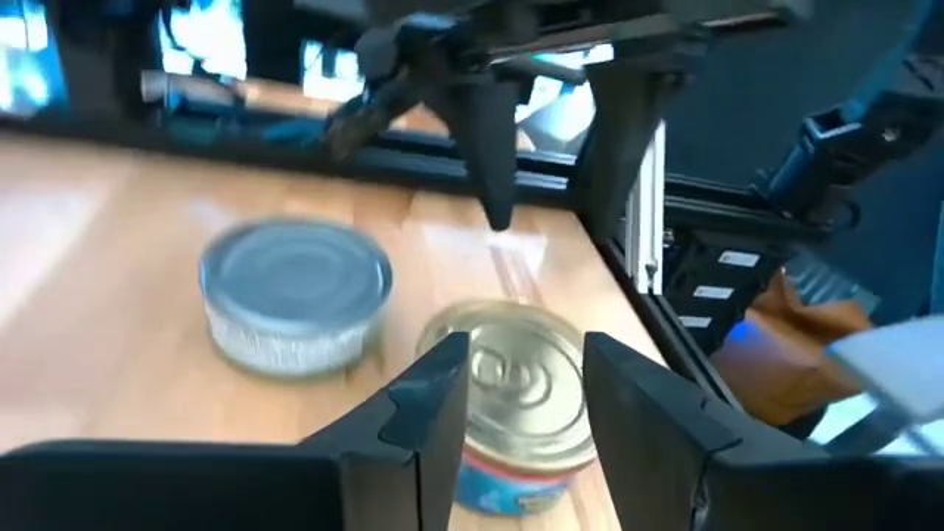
To reach the silver can at x=295, y=288, which vertical direction in the picture must the gold can at x=518, y=391 travel?
up
Which way must the gold can at x=518, y=391 move to reach the silver can at x=295, y=288, left or right?
left
Would a 40 millimetres gap between the fingers be wide enough for the silver can at x=295, y=288? Return a boolean.
false
